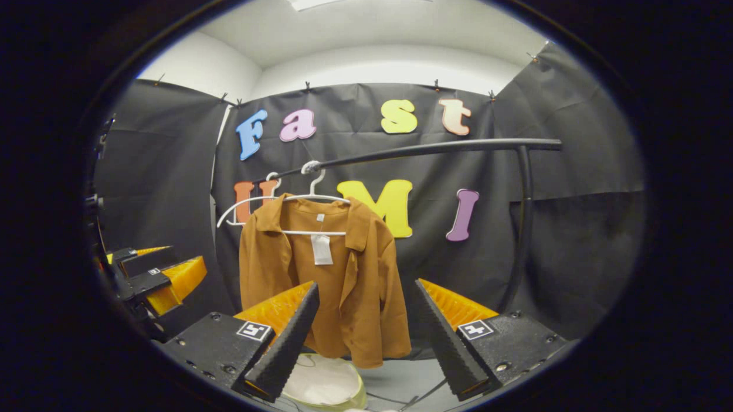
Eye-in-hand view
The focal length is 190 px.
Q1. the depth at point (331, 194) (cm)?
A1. 89.4cm

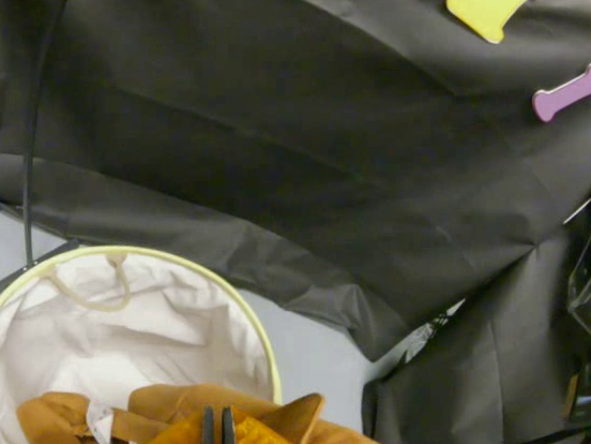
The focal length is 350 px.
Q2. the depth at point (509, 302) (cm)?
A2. 81.3cm

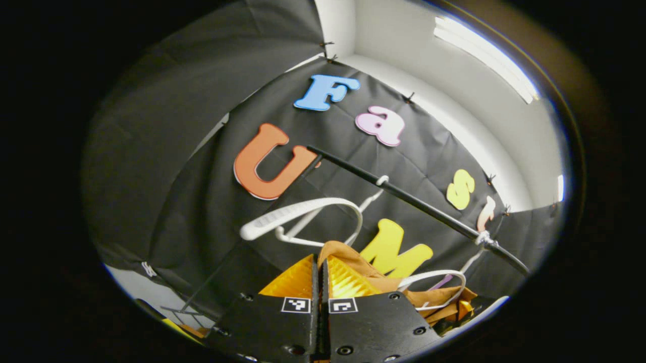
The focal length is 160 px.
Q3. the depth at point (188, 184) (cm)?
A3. 53.5cm

